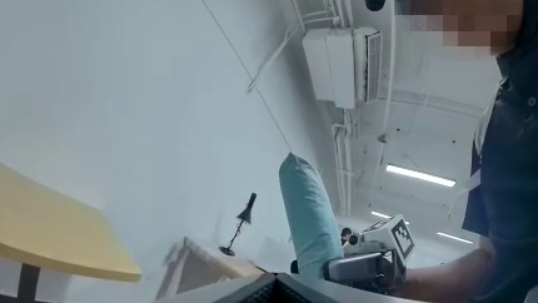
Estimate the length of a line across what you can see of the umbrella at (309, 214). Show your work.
Real span ≈ 6.2 cm
Edge pixels: (288, 219), (332, 210)
Span in the image = √((332 − 288)² + (219 − 210)²) = 45 px
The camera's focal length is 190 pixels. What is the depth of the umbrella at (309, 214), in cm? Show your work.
Distance = focal length × real span / span in the image = 190 × 6.2 / 45 = 26.2 cm
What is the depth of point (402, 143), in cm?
351.5
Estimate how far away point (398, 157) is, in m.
3.985
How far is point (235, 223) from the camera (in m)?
1.897
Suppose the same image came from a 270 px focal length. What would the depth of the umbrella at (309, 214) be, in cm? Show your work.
Distance = focal length × real span / span in the image = 270 × 6.2 / 45 = 37.2 cm
